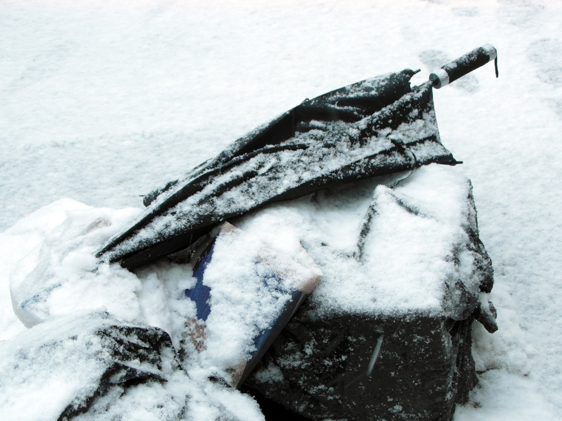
Q: Estimate the distance between the camera and the umbrella handle located at (464, 65). A rough figure will do.
A: 1043 millimeters
Q: In the actual world, the umbrella handle located at (464, 65) is how far from the point at (112, 303)? A rough figure will do.
A: 628 millimeters
Q: How far into the scene is the point at (112, 303), counting from the camera? A rough figure will do.
A: 818 millimeters
Q: Find the real distance, not the image one, between the point at (361, 282) and the point at (136, 262). A rough figure will do.
A: 283 millimeters
Q: Is it the point at (557, 294) or the point at (136, 262) that's farther from the camera?
A: The point at (557, 294)
Q: How much distance separates the camera from the point at (361, 282)? A rough figure will do.
A: 797 millimeters
